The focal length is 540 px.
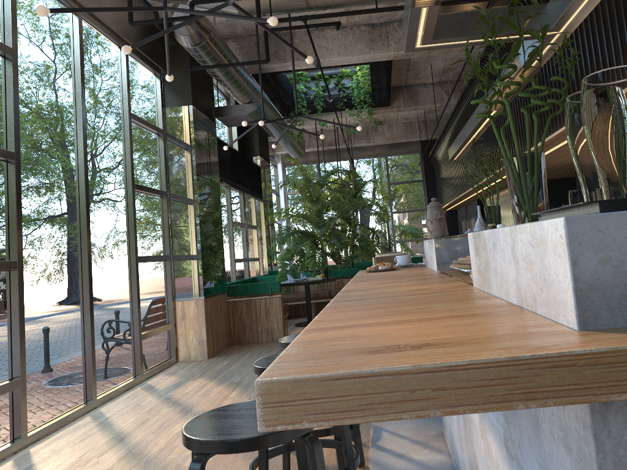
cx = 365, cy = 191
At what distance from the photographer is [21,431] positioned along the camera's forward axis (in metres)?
3.88

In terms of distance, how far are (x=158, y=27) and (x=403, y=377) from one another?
228 inches

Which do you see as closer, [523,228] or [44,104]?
[523,228]

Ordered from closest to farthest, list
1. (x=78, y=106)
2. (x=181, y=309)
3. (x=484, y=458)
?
(x=484, y=458), (x=78, y=106), (x=181, y=309)

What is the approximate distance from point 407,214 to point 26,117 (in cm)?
1155

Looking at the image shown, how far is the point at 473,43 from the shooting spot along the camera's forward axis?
124 inches

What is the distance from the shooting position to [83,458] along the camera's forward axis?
3.55 metres

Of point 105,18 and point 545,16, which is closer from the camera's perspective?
point 545,16

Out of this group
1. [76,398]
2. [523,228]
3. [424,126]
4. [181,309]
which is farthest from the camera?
[424,126]

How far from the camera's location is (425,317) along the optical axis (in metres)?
0.97

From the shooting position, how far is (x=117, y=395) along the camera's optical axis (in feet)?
17.3

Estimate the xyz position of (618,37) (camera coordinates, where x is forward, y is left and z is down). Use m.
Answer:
(3.54, -1.64, -1.00)

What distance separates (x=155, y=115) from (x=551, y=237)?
22.9 feet

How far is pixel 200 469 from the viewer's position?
1.47m

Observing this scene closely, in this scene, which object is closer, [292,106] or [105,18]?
[105,18]

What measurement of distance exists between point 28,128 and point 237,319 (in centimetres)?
428

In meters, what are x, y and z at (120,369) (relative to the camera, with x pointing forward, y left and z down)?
(5.49, 2.47, 1.80)

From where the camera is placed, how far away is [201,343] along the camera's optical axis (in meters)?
6.83

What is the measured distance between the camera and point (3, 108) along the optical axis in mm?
4107

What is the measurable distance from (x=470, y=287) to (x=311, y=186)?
394 inches

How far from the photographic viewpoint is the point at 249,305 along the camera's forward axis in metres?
7.86

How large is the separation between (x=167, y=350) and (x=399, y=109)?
21.6 ft

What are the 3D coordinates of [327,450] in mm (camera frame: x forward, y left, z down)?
(3285, 224, 1563)
